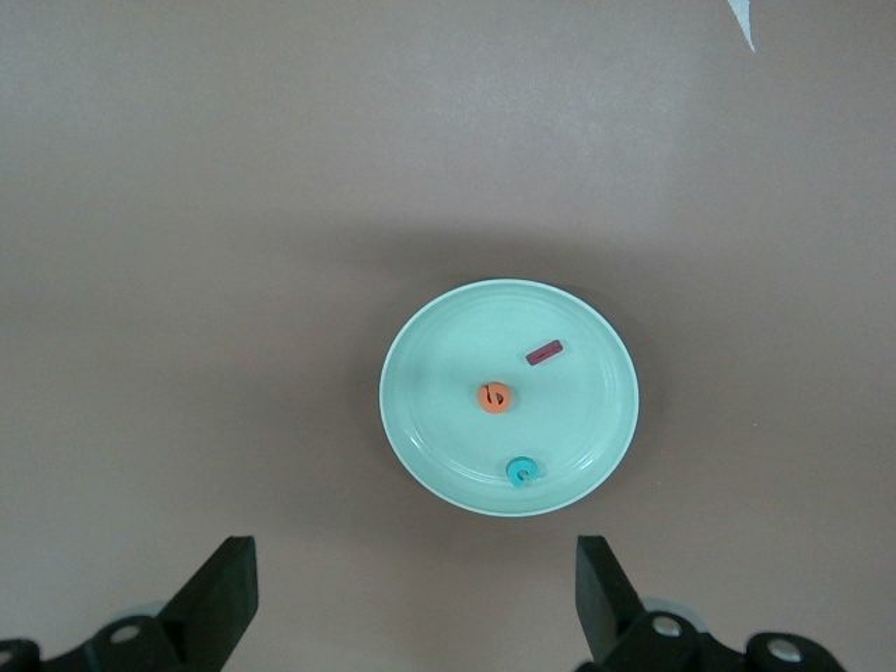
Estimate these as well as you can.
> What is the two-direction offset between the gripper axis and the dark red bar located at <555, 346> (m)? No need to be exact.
right: 0.09m; up: 0.04m
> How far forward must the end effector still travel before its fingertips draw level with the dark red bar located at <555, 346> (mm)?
255mm
